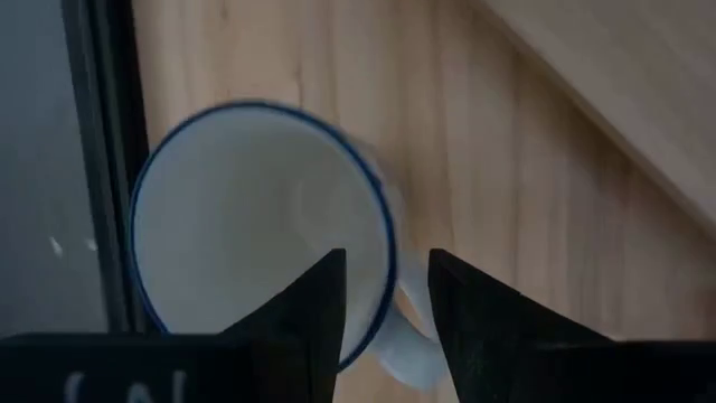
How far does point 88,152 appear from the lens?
0.734 ft

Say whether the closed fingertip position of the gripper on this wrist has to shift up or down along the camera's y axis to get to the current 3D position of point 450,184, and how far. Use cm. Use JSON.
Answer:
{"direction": "up", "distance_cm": 3.0}

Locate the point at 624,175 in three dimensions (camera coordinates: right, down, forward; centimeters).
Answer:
(12.2, -1.4, 16.5)

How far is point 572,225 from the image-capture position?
6.78 inches

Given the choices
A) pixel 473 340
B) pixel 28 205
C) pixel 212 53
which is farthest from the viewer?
pixel 28 205

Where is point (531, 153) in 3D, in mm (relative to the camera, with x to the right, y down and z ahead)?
(82, -25, 173)

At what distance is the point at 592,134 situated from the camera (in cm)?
16.7

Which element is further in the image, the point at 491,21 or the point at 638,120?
the point at 491,21

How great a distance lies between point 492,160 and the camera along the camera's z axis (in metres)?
0.177

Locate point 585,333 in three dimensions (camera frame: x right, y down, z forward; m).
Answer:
(0.038, 0.022, 0.061)

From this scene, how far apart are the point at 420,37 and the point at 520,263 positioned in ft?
0.404

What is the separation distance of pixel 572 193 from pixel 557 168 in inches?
0.53

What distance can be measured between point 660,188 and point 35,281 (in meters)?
0.385

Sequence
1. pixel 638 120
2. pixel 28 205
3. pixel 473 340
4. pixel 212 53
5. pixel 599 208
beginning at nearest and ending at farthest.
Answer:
pixel 473 340, pixel 638 120, pixel 599 208, pixel 212 53, pixel 28 205

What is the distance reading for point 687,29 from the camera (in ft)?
0.386

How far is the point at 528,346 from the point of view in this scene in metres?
0.056

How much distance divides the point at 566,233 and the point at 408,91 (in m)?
0.104

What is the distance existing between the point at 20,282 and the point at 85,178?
0.348ft

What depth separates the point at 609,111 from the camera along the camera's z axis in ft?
0.407

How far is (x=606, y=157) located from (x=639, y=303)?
0.234ft

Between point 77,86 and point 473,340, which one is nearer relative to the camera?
point 473,340

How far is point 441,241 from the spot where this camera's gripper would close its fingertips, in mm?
82

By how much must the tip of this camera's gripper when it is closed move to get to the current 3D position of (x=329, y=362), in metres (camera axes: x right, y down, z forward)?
(-0.017, 0.014, -0.033)

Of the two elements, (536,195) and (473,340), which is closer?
(473,340)

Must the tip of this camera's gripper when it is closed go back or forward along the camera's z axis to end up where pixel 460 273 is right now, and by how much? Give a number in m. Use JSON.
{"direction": "back", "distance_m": 0.023}

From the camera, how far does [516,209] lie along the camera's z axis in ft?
0.580

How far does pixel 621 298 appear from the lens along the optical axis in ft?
0.561
